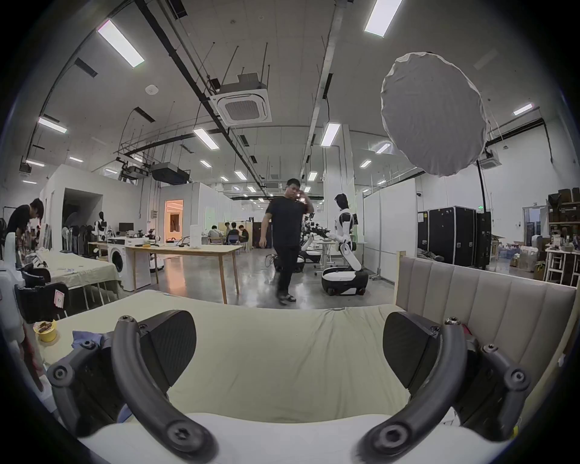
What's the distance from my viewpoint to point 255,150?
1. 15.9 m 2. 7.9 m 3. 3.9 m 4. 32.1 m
2

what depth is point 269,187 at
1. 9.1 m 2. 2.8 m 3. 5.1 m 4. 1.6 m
1

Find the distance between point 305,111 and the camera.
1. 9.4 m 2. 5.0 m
2

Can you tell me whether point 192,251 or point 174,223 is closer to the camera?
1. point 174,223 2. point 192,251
2

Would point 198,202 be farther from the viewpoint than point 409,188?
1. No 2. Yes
2

